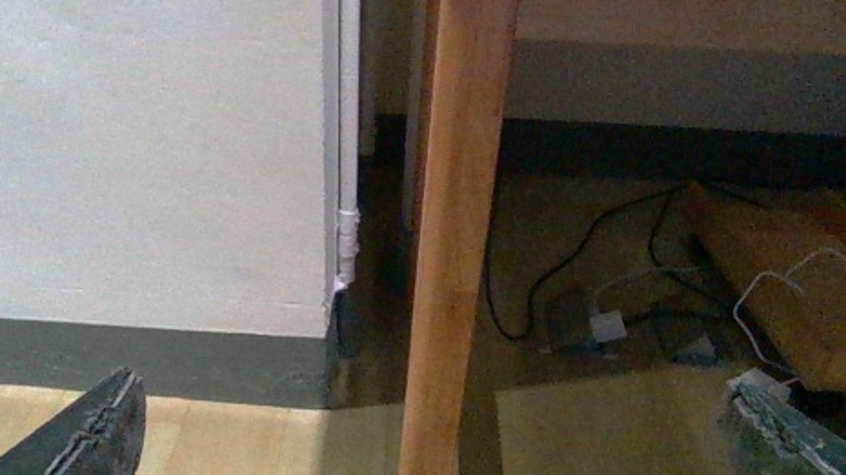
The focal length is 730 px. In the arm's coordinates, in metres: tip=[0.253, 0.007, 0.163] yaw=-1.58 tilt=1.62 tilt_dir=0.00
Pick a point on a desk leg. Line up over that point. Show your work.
Desk leg: pixel (457, 219)
Spot straight below the gripper: below the image
Error right in the image: about 0.047 m
Error up in the image: about 0.307 m
Image right, in the arm's axes = (cos(yaw), sin(yaw)) = (cos(-1.58), sin(-1.58)) = (-0.009, -1.000)
Image up, in the arm's axes = (-sin(yaw), cos(yaw)) = (1.000, -0.009)
Move = error right * image right + error up * image up = 0.047 * (-0.009, -1.000) + 0.307 * (1.000, -0.009) = (0.307, -0.050) m
New position = tip + move = (0.253, 0.007) + (0.307, -0.050) = (0.560, -0.043) m
Distance to move = sqrt(0.307^2 + (-0.050)^2) = 0.311 m
Lined up before moving (within 0.02 m)? 0.311 >= 0.02, so no
